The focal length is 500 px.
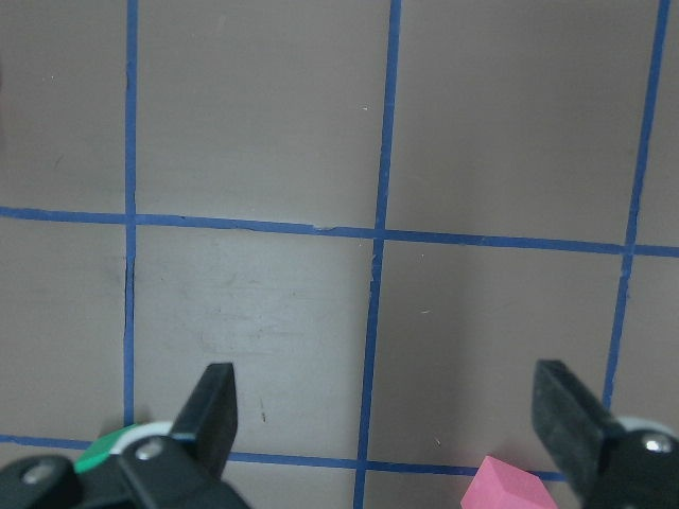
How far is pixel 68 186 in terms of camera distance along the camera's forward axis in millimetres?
473

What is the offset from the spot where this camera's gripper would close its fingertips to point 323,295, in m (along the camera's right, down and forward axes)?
(-0.036, 0.003, 0.325)

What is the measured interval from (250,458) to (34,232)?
309mm

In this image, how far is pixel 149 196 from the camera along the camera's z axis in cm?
47.3

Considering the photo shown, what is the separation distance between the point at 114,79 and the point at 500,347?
1.468 feet

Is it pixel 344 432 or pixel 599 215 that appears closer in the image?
pixel 599 215

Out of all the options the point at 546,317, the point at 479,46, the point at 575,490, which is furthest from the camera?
the point at 546,317

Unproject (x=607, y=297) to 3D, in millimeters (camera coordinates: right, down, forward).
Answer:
(251, 44, 480)

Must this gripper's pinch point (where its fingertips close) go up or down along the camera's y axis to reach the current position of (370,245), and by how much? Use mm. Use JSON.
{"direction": "up", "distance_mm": 45}

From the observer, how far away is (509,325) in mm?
485

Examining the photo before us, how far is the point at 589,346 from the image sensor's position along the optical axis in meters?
0.487

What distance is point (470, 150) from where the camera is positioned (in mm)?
464

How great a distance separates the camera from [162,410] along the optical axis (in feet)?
1.646

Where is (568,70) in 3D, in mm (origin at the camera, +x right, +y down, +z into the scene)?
(201, -167, 453)

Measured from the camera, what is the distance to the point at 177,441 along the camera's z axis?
0.107 metres

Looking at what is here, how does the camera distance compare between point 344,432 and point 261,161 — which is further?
point 344,432

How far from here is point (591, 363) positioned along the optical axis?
0.489 metres

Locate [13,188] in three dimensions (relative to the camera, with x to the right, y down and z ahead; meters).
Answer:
(-0.321, -0.062, 0.474)

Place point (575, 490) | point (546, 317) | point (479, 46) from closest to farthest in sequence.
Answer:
point (575, 490)
point (479, 46)
point (546, 317)

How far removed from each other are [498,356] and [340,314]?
0.530ft

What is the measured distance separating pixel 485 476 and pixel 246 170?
0.376m

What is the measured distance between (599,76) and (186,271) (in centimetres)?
42.9

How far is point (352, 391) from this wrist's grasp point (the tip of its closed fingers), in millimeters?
352

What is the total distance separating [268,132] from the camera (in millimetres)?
464

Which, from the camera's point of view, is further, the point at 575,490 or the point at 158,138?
the point at 158,138

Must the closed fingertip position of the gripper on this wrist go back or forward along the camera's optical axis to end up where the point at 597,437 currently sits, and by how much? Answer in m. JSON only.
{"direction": "back", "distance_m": 0.052}

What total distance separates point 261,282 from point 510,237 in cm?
24.4
